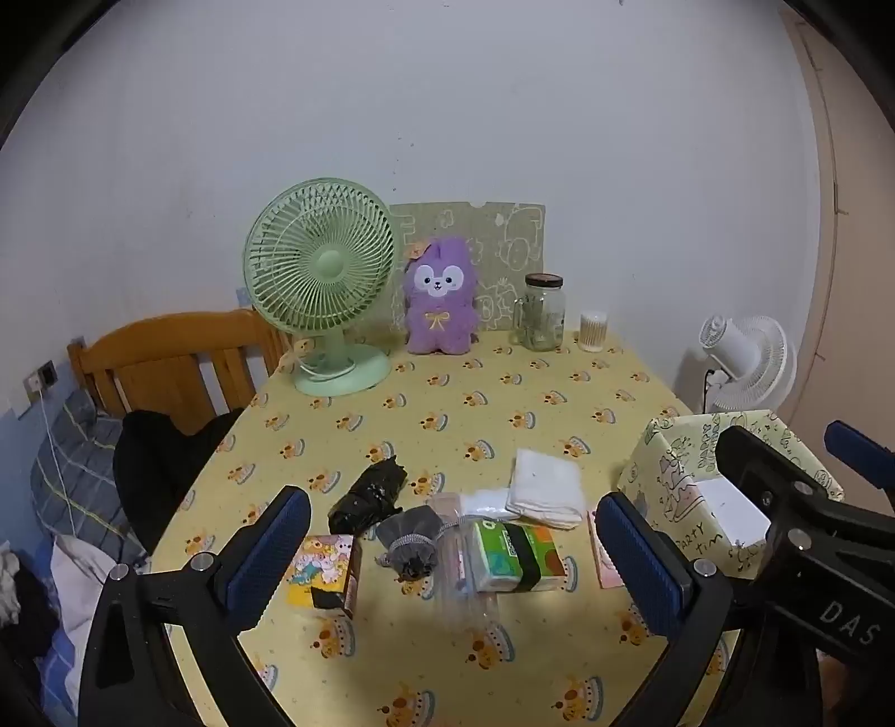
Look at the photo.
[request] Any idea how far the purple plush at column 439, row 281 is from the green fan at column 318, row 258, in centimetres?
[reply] Best guess: 25.8 cm.
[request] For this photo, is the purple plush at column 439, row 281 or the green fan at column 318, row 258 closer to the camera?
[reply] The green fan sits closer.
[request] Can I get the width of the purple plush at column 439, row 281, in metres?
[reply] It measures about 0.127 m.
